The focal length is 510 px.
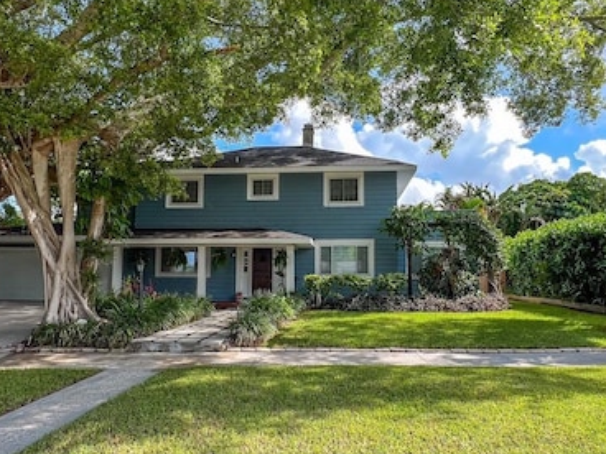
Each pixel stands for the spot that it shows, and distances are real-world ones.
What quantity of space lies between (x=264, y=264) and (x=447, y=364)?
36.8ft

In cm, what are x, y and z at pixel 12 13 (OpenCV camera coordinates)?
(-500, -366, 882)

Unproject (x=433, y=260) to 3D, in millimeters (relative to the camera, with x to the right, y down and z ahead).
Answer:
(4172, 1097, 16200)

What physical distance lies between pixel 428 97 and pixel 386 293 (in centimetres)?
828

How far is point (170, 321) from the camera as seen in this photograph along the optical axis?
11.7 meters

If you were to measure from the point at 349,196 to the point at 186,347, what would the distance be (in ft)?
33.5

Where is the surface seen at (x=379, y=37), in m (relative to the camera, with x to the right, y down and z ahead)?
(1.22, -3.04, 8.26)

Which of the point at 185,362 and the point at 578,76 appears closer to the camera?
the point at 185,362

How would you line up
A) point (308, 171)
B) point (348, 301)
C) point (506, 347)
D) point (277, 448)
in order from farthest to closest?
point (308, 171)
point (348, 301)
point (506, 347)
point (277, 448)

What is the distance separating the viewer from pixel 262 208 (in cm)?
1860

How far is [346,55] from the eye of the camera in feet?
35.1

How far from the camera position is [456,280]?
1586 cm

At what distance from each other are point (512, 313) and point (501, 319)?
1727 millimetres

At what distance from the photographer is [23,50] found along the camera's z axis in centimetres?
806

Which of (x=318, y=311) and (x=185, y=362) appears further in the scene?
(x=318, y=311)

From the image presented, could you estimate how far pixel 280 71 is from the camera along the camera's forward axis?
33.7 ft

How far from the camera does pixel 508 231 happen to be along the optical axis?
91.1ft

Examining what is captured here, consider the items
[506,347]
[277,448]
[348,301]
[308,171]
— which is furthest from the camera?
[308,171]

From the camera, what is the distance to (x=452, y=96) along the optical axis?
8477mm

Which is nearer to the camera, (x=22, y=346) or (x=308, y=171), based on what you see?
(x=22, y=346)

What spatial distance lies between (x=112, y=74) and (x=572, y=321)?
1151 cm

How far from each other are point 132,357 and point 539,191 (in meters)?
24.9

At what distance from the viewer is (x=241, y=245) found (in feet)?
57.5
